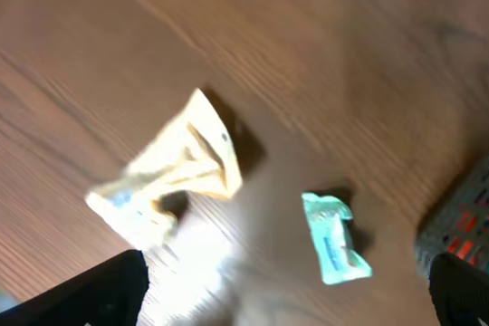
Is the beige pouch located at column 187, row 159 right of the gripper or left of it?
Left.
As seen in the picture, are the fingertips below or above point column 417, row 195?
Below.
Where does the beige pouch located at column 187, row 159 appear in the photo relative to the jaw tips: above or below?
Above.
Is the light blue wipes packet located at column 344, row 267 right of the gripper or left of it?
Right.
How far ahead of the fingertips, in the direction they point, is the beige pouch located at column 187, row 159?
27.5 centimetres.
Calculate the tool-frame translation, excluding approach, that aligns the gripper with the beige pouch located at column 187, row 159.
13.0 centimetres left and 9.2 centimetres down.
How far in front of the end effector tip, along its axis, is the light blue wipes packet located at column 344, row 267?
21.1 centimetres.
